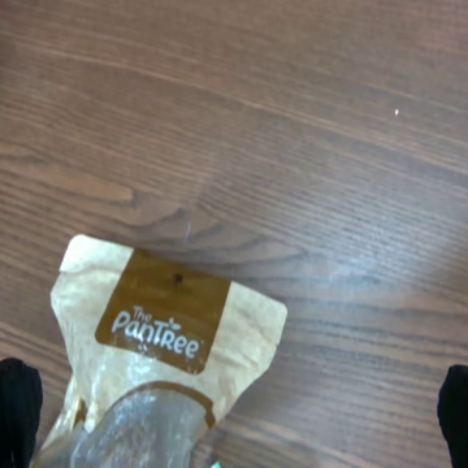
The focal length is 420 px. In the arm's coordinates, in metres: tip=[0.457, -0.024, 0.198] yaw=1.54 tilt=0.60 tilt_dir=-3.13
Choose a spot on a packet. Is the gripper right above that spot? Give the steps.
Packet: at (172, 332)
Spot straight below the gripper: (240, 328)
Offset right in the image ≈ -0.041 m
Offset up in the image ≈ -0.002 m
Image right, in the arm's axes = (cos(yaw), sin(yaw)) = (cos(1.54), sin(1.54)) = (0.031, 1.000)
Image up, in the arm's axes = (-sin(yaw), cos(yaw)) = (-1.000, 0.031)
Move = offset right × image right + offset up × image up = -0.041 × (0.031, 1.000) + (-0.002) × (-1.000, 0.031) = (0.001, -0.041) m
Target = tip + move = (0.457, -0.024) + (0.001, -0.041) = (0.458, -0.065) m
Length of the move = √(0.001² + (-0.041)²) = 0.041 m
Lined up (within 0.02 m)? 0.041 ≥ 0.02, so no
